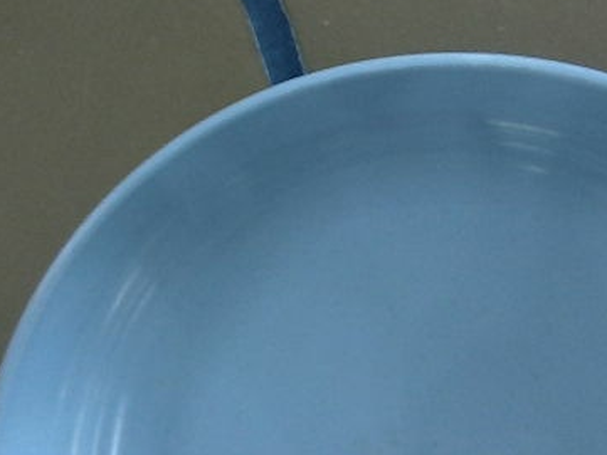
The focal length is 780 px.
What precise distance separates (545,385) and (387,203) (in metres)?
0.052

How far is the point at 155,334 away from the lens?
7.22 inches

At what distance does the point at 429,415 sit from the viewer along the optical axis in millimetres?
177

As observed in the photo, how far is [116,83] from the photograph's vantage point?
19.2 cm

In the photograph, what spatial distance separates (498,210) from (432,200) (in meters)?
0.014

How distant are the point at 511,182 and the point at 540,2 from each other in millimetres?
42

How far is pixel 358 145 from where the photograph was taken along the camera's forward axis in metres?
0.166

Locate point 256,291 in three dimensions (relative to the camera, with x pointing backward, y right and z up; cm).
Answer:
(-18.1, -1.1, -1.5)

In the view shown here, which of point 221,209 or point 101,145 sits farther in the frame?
point 101,145

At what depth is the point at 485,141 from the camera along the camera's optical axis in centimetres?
16.2

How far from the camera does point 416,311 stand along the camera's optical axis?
17.5 centimetres

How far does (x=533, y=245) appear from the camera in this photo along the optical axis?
0.168 m

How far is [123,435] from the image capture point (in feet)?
0.611

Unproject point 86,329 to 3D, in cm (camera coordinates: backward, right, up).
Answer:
(-17.8, -4.8, -2.2)

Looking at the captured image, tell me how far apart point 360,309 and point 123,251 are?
54 mm

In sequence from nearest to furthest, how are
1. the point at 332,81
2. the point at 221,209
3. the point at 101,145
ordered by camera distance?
the point at 332,81 < the point at 221,209 < the point at 101,145

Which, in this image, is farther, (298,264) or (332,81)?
(298,264)

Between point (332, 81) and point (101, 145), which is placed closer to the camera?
point (332, 81)

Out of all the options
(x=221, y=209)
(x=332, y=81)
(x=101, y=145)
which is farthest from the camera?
(x=101, y=145)

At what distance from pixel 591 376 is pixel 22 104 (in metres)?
0.150

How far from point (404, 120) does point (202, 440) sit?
0.088 m

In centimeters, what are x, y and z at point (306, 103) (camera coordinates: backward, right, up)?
(-15.7, 0.1, 2.5)

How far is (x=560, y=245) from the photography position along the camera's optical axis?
167 mm
